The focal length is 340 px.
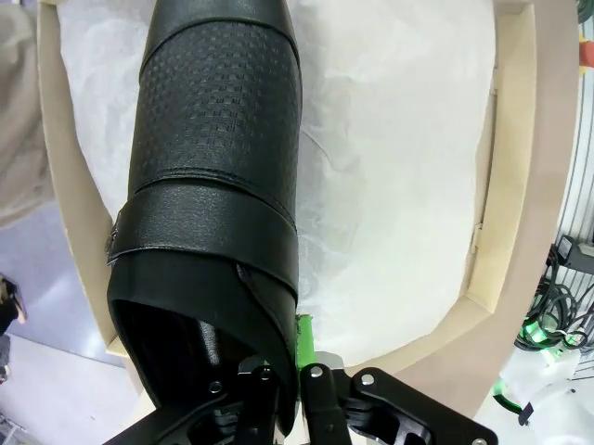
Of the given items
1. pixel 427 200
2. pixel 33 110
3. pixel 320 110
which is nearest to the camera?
pixel 320 110

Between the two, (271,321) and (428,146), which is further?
(428,146)

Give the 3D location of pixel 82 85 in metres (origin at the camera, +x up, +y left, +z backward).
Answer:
(0.114, 0.166, -0.209)

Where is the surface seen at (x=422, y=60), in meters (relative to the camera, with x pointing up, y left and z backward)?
(0.116, -0.087, -0.198)

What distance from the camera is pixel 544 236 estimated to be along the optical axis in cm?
33.7

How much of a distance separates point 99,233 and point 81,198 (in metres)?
0.043

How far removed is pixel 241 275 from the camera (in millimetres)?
91

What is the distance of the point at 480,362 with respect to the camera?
1.386ft

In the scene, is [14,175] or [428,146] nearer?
[428,146]

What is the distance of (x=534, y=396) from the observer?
0.471 meters

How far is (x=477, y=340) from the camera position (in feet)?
1.328

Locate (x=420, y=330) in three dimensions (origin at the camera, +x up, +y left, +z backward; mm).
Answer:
(-99, -126, -312)

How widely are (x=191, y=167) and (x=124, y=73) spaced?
178 mm

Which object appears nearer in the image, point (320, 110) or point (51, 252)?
point (320, 110)

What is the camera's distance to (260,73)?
109mm

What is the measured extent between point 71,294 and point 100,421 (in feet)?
4.469

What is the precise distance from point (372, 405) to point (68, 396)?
308.0cm

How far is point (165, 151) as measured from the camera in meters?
0.100

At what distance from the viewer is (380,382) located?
0.098 metres

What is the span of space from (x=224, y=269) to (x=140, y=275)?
0.079 feet

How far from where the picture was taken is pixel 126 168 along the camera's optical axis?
0.240m

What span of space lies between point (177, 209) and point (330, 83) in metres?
0.132

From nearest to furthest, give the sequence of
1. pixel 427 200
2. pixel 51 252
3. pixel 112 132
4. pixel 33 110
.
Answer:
pixel 112 132 → pixel 427 200 → pixel 33 110 → pixel 51 252
